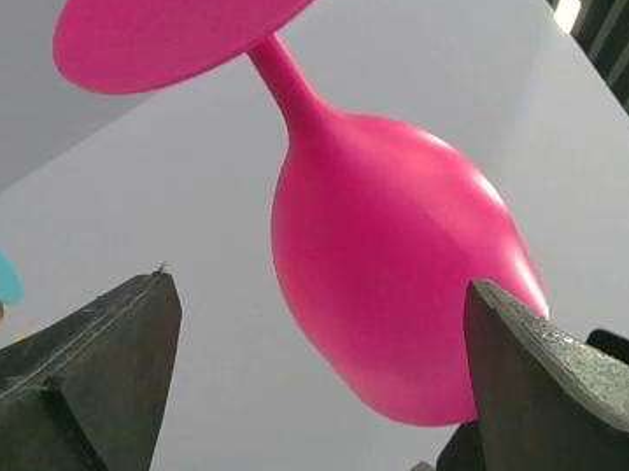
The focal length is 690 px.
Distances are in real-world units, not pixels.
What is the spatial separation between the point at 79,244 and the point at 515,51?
0.623 metres

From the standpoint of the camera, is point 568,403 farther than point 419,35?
No

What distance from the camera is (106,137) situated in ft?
3.056

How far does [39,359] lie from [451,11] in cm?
89.5

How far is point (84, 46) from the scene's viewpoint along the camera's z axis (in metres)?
0.137

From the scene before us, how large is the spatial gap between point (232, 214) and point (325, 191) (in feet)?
2.339

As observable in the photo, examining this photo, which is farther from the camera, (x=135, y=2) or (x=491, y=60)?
(x=491, y=60)

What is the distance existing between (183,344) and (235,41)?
0.771 meters

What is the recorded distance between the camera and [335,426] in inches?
31.83

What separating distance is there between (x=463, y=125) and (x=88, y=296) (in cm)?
52.7

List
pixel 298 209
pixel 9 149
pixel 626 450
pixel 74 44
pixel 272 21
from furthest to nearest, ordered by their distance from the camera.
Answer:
pixel 9 149 → pixel 298 209 → pixel 74 44 → pixel 272 21 → pixel 626 450

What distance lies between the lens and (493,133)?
862 millimetres

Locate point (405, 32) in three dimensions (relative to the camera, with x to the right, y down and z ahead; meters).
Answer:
(0.122, -0.272, 0.906)

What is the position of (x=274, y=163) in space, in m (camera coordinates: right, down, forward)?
(-0.052, -0.094, 0.890)

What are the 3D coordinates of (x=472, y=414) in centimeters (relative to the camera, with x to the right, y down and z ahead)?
(5.1, 5.8, 22.1)

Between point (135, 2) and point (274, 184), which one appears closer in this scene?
point (135, 2)

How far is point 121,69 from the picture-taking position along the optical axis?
0.126 meters

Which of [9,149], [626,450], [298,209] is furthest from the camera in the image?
[9,149]

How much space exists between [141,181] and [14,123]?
16.7 centimetres

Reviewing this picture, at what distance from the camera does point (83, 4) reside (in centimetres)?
14.8

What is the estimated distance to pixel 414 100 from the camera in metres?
0.886

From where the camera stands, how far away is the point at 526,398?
97mm

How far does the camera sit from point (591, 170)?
839 mm
